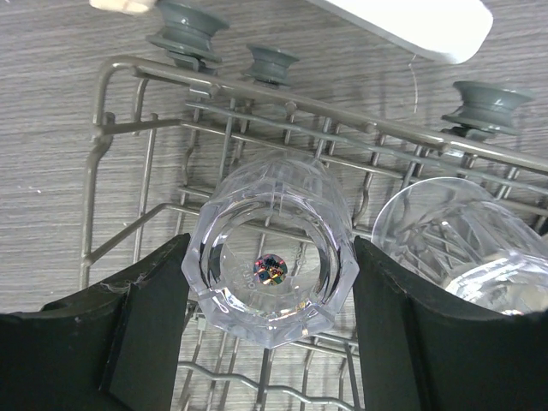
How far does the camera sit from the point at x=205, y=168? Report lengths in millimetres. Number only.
225
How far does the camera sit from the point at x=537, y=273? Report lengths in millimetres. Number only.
126
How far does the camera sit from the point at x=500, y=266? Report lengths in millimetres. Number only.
127
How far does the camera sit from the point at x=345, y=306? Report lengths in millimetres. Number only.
250
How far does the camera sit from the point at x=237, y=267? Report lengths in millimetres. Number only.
135
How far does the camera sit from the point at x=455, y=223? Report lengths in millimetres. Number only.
157
